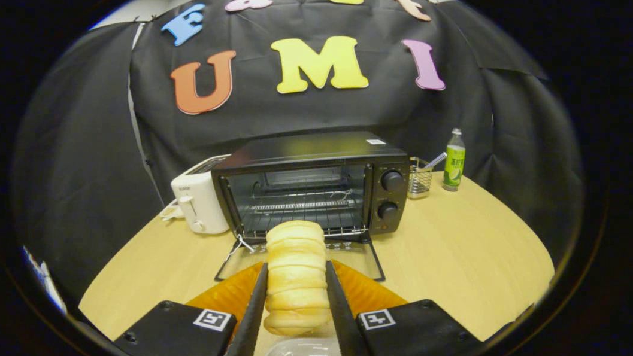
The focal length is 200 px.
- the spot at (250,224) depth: 36 centimetres.
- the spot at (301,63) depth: 62 centimetres.
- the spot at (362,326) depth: 5 centimetres.
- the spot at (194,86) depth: 60 centimetres.
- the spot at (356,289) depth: 9 centimetres.
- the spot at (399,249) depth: 31 centimetres.
